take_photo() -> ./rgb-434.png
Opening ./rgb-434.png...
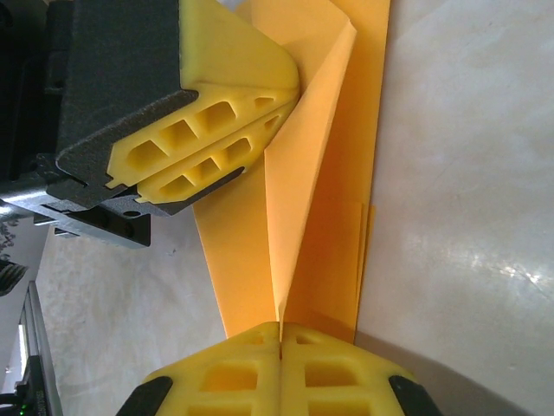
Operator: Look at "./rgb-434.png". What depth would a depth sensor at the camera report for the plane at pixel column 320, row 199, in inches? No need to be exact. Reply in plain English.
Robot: Maybe 4 inches.
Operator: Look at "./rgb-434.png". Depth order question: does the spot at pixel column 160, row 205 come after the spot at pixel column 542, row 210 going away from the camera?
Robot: yes
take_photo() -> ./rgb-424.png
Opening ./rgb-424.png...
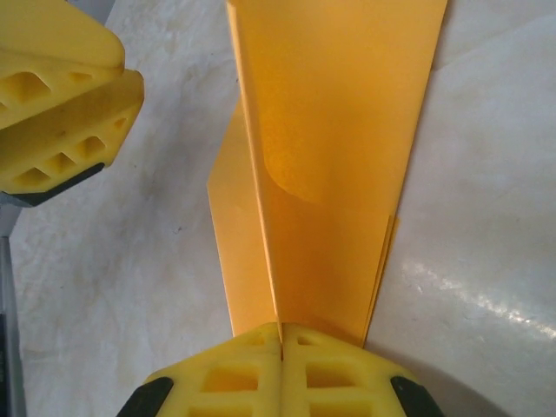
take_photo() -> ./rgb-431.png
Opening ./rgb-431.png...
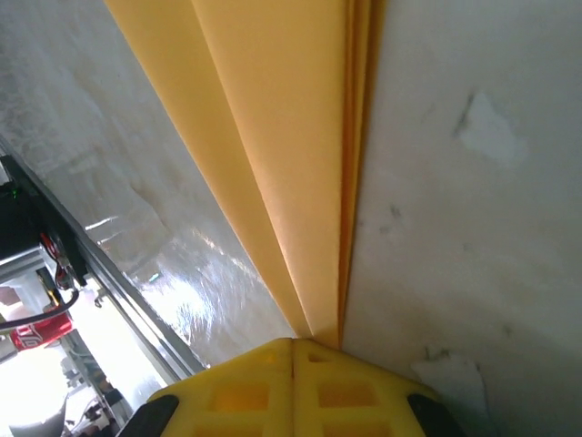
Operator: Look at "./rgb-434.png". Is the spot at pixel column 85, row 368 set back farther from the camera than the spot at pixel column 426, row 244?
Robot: yes
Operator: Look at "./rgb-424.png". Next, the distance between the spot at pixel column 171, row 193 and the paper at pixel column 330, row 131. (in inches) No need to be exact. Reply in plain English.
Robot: Around 4 inches.
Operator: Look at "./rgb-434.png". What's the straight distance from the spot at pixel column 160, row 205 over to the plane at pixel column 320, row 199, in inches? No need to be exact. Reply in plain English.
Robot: Around 2 inches, point to point.
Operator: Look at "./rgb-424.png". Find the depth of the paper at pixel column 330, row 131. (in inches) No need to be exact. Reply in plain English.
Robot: Looks like 4 inches.
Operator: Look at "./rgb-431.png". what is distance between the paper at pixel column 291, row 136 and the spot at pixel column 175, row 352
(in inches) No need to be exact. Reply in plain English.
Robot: Best guess: 7 inches.
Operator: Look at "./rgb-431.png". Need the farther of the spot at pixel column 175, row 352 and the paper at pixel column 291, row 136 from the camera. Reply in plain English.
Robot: The spot at pixel column 175, row 352.
